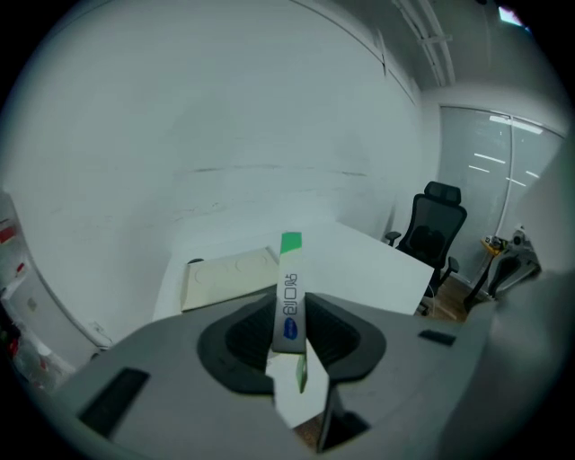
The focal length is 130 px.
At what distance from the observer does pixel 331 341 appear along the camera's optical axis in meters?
0.065

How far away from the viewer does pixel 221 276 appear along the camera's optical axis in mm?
270

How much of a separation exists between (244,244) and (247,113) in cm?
50.7

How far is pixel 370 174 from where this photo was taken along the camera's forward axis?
855mm

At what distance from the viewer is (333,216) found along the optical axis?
2.689 feet

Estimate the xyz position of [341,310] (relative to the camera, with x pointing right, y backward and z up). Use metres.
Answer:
(0.032, -0.072, -0.049)

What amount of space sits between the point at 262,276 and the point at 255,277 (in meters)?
0.015

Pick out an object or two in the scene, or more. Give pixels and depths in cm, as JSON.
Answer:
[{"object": "lid", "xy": [228, 277], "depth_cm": 27.0}, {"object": "package", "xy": [290, 302], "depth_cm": 9.9}]

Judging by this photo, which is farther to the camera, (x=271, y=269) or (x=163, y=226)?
(x=163, y=226)

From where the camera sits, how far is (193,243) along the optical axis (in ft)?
1.570

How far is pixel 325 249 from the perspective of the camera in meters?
0.516

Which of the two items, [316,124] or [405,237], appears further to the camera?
[405,237]

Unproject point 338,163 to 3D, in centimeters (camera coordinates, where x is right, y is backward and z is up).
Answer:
(27.5, -68.0, 36.9)

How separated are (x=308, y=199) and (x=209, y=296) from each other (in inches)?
23.36

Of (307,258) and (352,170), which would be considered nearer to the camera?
(307,258)

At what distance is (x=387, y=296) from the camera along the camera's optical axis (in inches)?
11.55

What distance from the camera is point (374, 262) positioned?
1.423 ft

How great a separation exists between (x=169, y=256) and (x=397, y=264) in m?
0.890
